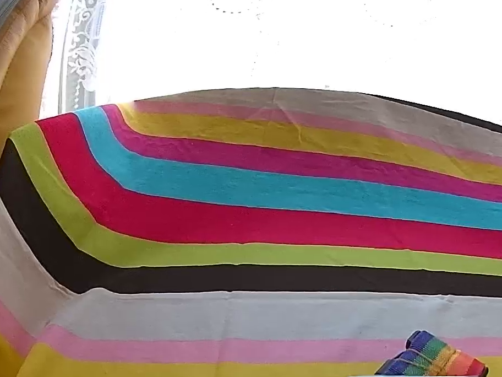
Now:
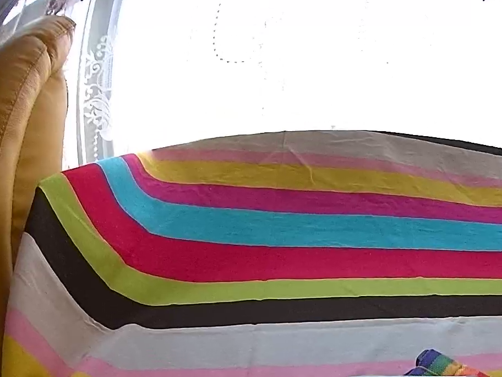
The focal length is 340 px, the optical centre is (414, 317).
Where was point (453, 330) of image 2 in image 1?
[442, 310]
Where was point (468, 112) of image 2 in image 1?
[469, 85]
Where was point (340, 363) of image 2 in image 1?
[322, 339]
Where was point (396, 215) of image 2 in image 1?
[385, 183]
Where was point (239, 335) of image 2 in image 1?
[213, 303]
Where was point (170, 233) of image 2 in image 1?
[146, 190]
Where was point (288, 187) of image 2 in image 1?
[274, 146]
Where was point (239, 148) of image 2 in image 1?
[226, 103]
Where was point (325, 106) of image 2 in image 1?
[320, 64]
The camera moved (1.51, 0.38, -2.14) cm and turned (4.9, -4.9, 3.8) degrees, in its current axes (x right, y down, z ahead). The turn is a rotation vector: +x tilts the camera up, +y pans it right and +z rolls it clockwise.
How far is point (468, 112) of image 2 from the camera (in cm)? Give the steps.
Match in image 1: (469, 85)
Lens distortion: too large to triangulate
Depth ≈ 53.3 cm
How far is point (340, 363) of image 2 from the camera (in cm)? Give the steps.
Match in image 1: (322, 339)
Lens distortion: small
Corrected for the turn = (322, 339) rotated by (-4.9, 4.9, -3.8) degrees = (354, 373)
Shift in x = 354 - 340 = 14 px
Pixels from centre = 354 - 414 = -60 px
Depth = (focal length × move right - pixels from centre × move ahead) / shift = (340 × 1.51 - (-60) × (-2.14)) / 14 = (513.4 - 128.4) / 14 = 385 / 14 = 27.5 cm
